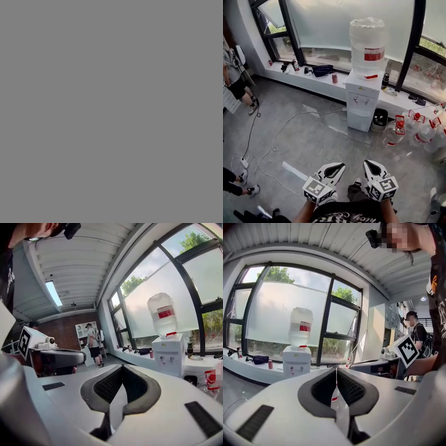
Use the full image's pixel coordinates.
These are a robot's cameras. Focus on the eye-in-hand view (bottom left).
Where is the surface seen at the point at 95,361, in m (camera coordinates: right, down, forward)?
(-0.740, 1.176, 2.828)

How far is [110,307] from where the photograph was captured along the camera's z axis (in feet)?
9.207

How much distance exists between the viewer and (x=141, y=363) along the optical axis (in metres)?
1.350

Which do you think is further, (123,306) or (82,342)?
(82,342)

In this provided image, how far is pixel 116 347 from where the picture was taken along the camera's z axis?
277.9cm

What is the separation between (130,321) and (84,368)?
254.2 cm

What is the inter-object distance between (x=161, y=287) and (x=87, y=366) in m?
3.472

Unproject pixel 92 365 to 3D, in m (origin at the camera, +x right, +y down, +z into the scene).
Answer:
(-0.822, 1.285, 2.659)

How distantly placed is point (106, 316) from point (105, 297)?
2.635 ft

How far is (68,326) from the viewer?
309.9 cm

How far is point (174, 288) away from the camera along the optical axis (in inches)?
25.37

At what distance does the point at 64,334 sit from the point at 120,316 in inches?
110.87

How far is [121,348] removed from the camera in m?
2.529

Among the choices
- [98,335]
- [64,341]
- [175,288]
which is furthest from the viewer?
[64,341]

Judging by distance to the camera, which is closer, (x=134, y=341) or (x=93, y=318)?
(x=134, y=341)

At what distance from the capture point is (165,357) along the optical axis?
0.536m

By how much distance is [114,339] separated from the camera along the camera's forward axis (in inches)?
109.66
